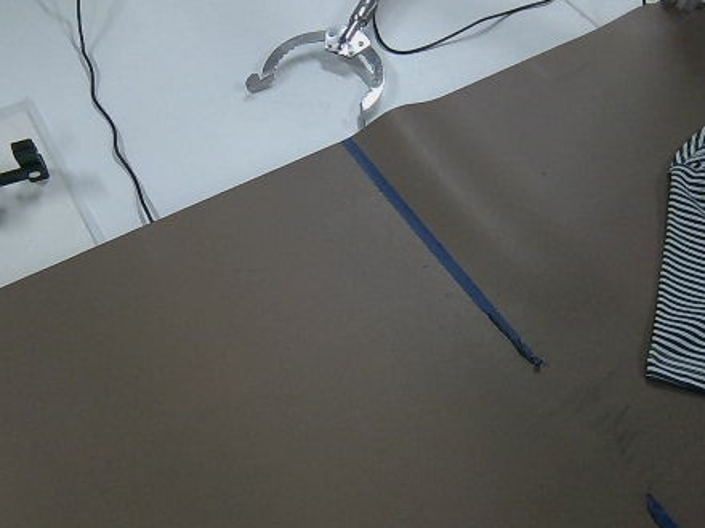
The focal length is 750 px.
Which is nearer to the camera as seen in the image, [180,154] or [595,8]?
[180,154]

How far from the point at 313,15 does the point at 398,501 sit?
625 millimetres

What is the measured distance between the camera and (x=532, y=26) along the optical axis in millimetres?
906

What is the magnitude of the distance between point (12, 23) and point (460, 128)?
0.561 m

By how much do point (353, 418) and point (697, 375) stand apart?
0.792 ft

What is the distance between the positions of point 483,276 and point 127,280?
26.7cm

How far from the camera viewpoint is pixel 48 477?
0.462m

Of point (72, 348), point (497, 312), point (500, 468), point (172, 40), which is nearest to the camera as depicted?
point (500, 468)

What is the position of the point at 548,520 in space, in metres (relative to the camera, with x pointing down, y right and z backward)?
(0.160, 0.122, -0.464)

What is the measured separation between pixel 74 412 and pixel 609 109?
1.676ft

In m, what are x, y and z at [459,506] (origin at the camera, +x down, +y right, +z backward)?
(0.153, 0.067, -0.466)

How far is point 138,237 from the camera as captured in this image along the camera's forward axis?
57.4 centimetres

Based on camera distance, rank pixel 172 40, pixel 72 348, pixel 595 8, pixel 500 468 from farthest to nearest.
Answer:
pixel 595 8, pixel 172 40, pixel 72 348, pixel 500 468

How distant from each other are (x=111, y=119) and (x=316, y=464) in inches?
18.98

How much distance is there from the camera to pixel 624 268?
58.0 centimetres

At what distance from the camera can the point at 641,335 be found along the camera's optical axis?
0.546 m

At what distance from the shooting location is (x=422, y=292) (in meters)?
0.557

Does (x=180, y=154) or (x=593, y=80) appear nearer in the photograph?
(x=593, y=80)

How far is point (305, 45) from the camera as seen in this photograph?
87.0cm

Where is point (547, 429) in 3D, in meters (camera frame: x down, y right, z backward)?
(0.111, 0.129, -0.499)

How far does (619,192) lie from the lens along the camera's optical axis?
24.55 inches

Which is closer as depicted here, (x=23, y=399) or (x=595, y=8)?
(x=23, y=399)

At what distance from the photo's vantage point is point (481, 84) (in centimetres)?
68.9
